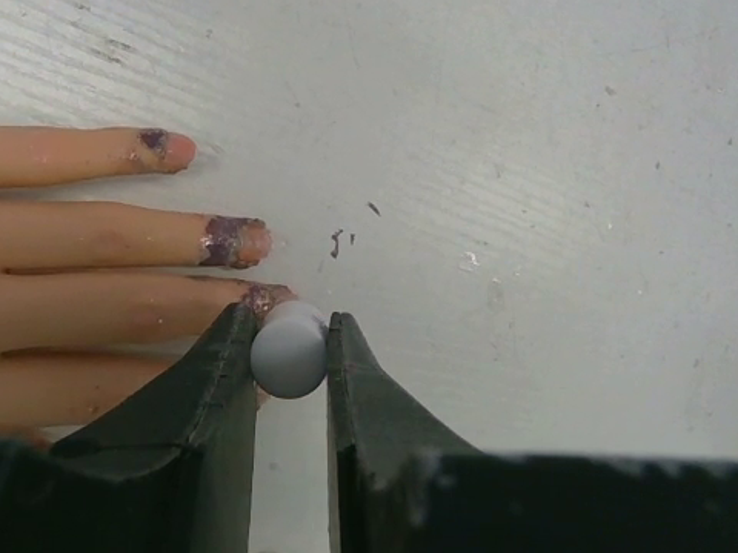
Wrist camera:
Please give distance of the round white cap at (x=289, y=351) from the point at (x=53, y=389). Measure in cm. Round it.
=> 6 cm
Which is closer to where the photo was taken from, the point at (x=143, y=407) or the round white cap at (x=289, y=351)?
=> The point at (x=143, y=407)
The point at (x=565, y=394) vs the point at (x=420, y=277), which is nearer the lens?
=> The point at (x=420, y=277)
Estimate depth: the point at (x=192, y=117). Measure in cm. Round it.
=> 18 cm
